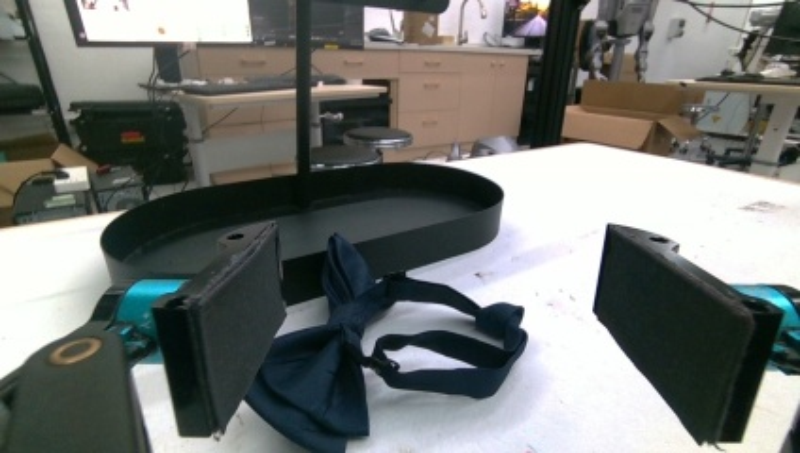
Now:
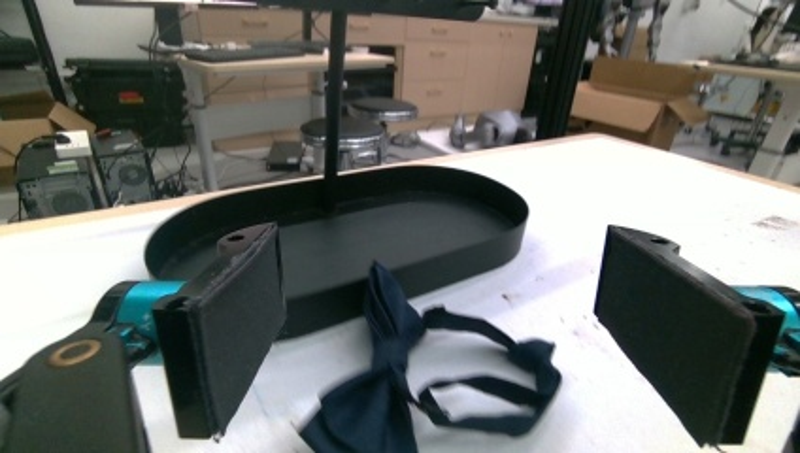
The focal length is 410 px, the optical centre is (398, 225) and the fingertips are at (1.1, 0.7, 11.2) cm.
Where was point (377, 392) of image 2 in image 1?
[324, 351]
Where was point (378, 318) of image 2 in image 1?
[334, 284]
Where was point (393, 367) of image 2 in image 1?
[345, 327]
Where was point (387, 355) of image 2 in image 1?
[341, 318]
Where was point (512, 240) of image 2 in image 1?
[485, 223]
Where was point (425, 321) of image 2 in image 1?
[385, 287]
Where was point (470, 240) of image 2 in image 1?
[439, 220]
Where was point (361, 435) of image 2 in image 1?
[302, 388]
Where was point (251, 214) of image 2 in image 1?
[225, 210]
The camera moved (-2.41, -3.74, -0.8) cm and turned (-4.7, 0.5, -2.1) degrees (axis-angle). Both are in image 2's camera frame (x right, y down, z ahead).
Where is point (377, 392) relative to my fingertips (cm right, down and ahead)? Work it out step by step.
In image 1: (324, 351)
Lens distortion: small
With the camera's turn undone = (324, 351) rotated by (4.7, -0.5, 2.1) degrees = (318, 312)
Parallax in y = 312 - 392 = -80 px
Pixels from centre = 312 - 225 = 87 px
Depth = (focal length * move down - pixels from centre * move ahead) / parallax = (410 * (-3.74) - 87 * (-0.8)) / (-80) = (-1533.4 - (-69.6)) / (-80) = -1463.8 / (-80) = 18.3 cm
Right of the camera = (x - centre x) * depth / focal length = (377 - 398) * 18.3 / 410 = -0.9 cm
Down from the camera = (y - centre y) * depth / focal length = (392 - 225) * 18.3 / 410 = 7.5 cm
From the fingertips = (right, down, depth) - fingertips = (-0.9, 7.5, 18.3) - (1.1, 0.7, 11.2) = (-2.0, 6.8, 7.1) cm
Between the fingers? no
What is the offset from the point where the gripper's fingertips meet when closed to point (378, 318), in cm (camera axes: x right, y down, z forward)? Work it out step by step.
In image 1: (334, 284)
Lens distortion: small
With the camera's turn undone = (334, 284) rotated by (4.7, -0.5, 2.1) degrees = (329, 248)
Parallax in y = 248 - 318 = -70 px
Pixels from centre = 248 - 225 = 23 px
Depth = (focal length * move down - pixels from centre * move ahead) / parallax = (410 * (-3.74) - 23 * (-0.8)) / (-70) = (-1533.4 - (-18.4)) / (-70) = -1515 / (-70) = 21.6 cm
Right of the camera = (x - centre x) * depth / focal length = (378 - 398) * 21.6 / 410 = -1.1 cm
Down from the camera = (y - centre y) * depth / focal length = (318 - 225) * 21.6 / 410 = 4.9 cm
From the fingertips = (right, down, depth) - fingertips = (-1.1, 4.9, 21.6) - (1.1, 0.7, 11.2) = (-2.2, 4.2, 10.4) cm
Between the fingers? no
